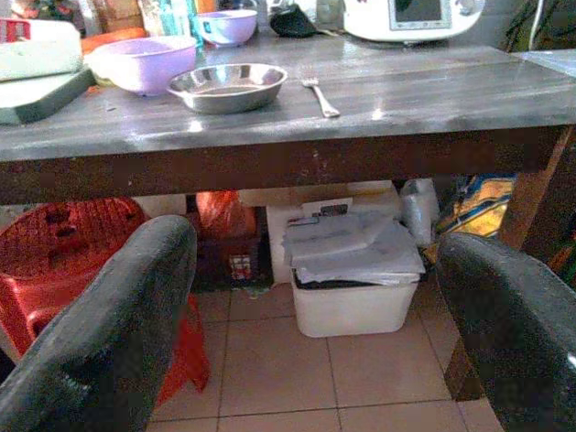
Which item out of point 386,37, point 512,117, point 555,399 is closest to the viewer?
point 555,399

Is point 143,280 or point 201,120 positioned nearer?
point 143,280

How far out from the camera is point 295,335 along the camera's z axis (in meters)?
1.028

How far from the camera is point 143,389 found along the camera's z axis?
2.75 inches

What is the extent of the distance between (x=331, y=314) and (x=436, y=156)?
1.983 feet

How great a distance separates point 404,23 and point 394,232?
480mm

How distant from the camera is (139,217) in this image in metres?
0.748

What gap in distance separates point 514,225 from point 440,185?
514mm

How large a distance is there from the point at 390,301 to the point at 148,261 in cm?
92.1

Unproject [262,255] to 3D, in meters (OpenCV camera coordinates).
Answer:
(-0.081, 0.126, 1.180)

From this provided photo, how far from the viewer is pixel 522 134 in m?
0.456

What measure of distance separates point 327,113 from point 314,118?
0.060 feet

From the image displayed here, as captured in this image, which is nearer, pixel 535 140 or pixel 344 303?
pixel 535 140

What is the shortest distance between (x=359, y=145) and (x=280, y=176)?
0.101 meters

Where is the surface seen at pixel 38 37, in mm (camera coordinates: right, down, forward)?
(-388, -277, 580)

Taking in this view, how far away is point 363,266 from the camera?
87.0 centimetres

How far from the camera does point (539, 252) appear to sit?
56.7 centimetres

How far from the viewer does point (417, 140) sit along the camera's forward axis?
1.422 ft

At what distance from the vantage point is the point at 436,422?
81.9 cm

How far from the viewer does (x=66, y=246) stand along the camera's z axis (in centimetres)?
67.7

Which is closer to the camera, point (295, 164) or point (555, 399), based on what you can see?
point (555, 399)

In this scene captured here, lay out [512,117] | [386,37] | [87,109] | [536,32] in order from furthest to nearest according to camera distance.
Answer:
[536,32], [386,37], [87,109], [512,117]

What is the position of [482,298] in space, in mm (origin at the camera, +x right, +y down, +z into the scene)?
(42, 18, 80)
